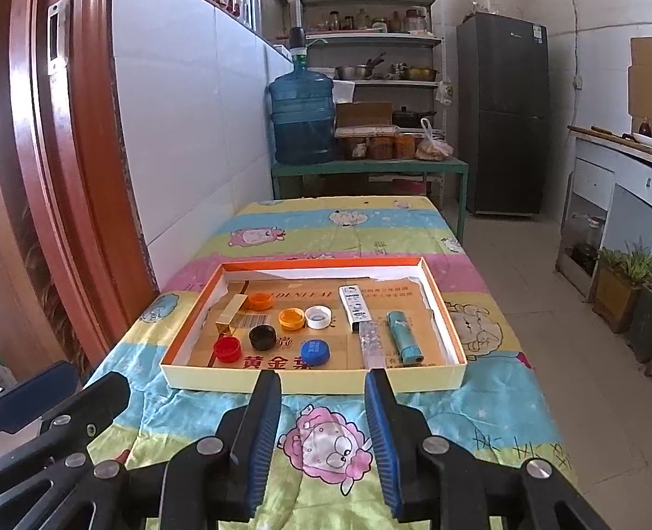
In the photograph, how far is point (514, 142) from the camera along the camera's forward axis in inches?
81.33

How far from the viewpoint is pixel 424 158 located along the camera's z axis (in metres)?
1.37

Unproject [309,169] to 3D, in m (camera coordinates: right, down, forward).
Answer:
(-0.068, -0.385, 1.370)

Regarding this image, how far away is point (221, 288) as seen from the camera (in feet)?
1.61

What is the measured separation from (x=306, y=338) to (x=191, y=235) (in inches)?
15.10

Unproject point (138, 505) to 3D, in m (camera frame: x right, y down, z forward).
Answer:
(-0.044, 0.055, 0.058)

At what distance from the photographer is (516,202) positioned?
7.406ft

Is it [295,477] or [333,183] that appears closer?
[295,477]

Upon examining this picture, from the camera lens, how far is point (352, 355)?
359 millimetres

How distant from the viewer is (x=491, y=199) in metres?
2.26

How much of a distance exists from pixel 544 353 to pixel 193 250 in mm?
1165

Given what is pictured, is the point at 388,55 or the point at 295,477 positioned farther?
the point at 388,55

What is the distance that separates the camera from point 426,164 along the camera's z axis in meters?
1.32

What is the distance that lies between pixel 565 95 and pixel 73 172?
2.74 meters

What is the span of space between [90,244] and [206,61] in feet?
1.77

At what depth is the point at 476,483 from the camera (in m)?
0.06

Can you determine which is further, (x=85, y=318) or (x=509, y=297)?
(x=509, y=297)

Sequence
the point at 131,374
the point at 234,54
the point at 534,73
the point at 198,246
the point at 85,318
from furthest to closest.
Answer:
the point at 534,73 → the point at 234,54 → the point at 198,246 → the point at 85,318 → the point at 131,374

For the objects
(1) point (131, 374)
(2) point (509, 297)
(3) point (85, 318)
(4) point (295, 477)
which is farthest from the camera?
(2) point (509, 297)

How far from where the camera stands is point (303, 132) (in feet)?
4.47

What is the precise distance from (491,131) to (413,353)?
2241 millimetres

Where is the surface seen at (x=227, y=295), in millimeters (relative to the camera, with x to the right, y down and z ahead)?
(-142, 43, 482)

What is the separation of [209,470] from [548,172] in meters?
2.84
